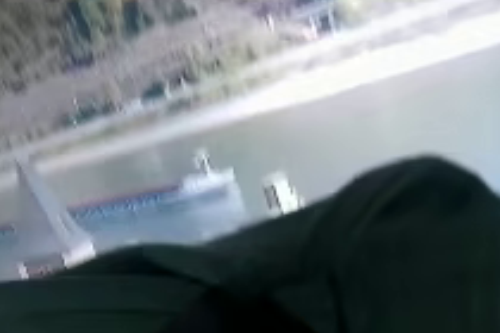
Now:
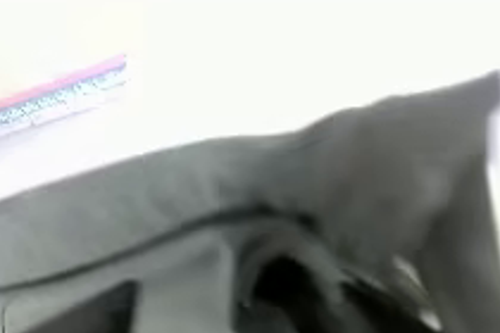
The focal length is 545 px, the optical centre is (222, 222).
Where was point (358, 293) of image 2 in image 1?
on the gripper
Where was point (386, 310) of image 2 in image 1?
on the gripper
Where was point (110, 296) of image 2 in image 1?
on the gripper
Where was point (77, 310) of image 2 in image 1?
on the gripper
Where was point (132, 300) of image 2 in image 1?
on the gripper
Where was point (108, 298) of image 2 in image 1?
on the gripper
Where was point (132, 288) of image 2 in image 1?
on the gripper
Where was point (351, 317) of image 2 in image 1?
on the gripper
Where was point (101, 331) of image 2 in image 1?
on the gripper
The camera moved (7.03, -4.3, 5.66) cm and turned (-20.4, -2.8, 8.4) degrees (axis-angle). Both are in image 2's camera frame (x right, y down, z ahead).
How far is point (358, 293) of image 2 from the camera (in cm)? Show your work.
In image 1: it moves with the camera, so can't triangulate
Depth ≈ 15.3 cm
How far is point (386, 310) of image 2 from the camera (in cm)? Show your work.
In image 1: it moves with the camera, so can't triangulate
Depth ≈ 13.9 cm
